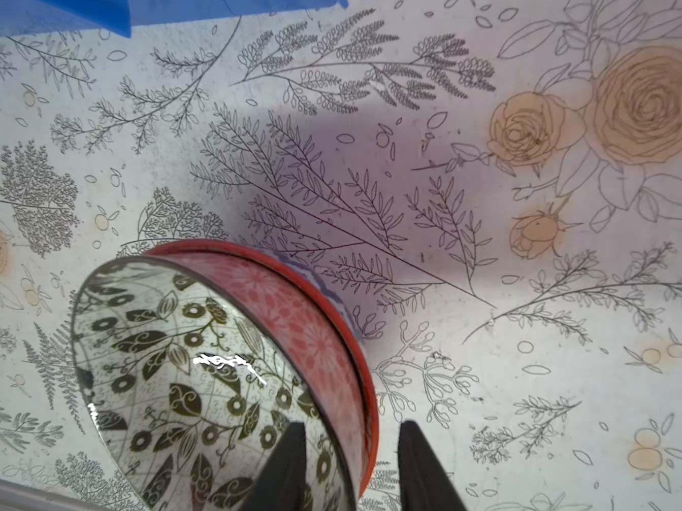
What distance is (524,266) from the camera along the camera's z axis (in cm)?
14.4

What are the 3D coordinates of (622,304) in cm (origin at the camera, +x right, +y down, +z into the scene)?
(11.6, 1.9, 13.7)

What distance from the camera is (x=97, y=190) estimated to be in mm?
194

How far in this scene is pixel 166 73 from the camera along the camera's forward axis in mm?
168

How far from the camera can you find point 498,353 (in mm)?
155

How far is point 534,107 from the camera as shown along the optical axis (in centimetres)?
13.0

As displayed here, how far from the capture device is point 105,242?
201 mm

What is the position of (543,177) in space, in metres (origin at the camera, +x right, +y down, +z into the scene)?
(0.082, -0.030, 0.135)

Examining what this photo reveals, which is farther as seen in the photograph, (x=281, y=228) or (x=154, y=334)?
(x=281, y=228)

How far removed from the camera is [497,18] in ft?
0.415

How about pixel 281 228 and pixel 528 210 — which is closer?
pixel 528 210

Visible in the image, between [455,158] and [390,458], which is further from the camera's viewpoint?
[390,458]

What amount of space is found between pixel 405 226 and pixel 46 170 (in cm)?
20.6

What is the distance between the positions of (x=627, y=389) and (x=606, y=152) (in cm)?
9.5

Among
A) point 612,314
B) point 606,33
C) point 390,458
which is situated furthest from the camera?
point 390,458

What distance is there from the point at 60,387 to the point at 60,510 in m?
0.106

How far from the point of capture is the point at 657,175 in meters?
0.124

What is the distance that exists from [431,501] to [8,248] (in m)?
0.281

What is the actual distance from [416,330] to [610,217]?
91mm

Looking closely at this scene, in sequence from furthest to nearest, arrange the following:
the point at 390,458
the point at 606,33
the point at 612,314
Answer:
the point at 390,458, the point at 612,314, the point at 606,33

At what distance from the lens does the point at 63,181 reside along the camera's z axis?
0.655 ft

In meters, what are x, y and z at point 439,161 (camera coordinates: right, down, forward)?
(0.042, -0.038, 0.144)
